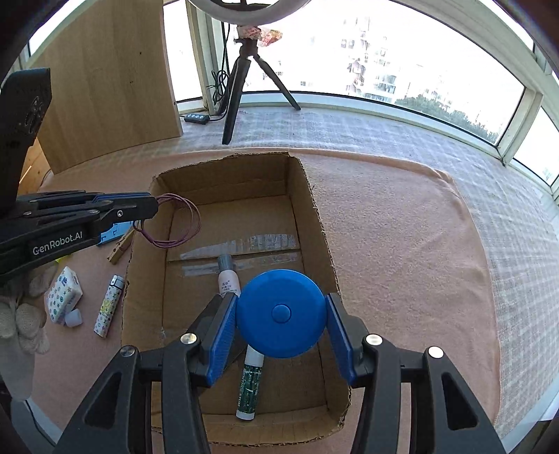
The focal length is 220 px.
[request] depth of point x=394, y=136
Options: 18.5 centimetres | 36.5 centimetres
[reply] 36.5 centimetres
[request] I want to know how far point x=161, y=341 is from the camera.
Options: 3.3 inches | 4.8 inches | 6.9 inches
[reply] 6.9 inches
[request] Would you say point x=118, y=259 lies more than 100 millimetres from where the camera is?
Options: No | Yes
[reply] Yes
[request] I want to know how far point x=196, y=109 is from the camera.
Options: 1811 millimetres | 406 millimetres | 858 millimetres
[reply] 406 millimetres
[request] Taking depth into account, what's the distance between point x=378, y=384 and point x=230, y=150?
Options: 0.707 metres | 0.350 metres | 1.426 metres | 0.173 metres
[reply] 0.350 metres
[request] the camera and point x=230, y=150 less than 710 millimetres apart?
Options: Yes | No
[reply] Yes
